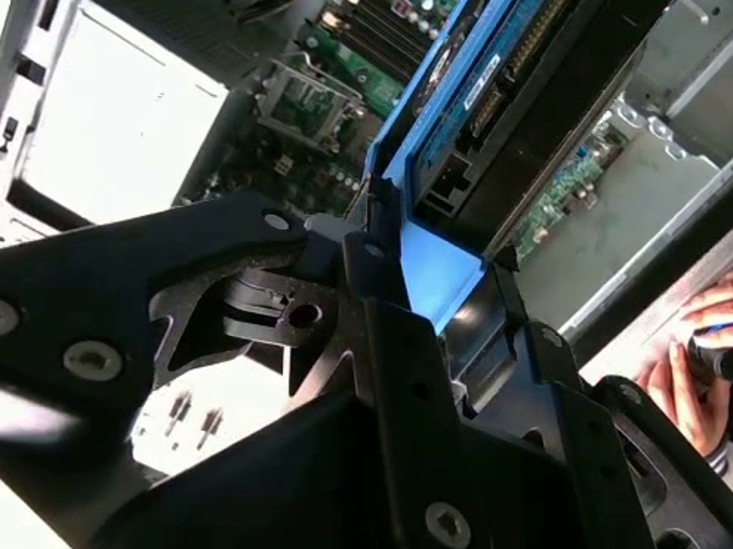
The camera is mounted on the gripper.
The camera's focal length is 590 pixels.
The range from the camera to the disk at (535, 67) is 13 centimetres.
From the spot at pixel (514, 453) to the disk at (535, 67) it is 8 centimetres.
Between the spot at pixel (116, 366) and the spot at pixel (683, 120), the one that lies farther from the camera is the spot at pixel (683, 120).
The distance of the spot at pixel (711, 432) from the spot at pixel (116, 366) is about 62 centimetres.
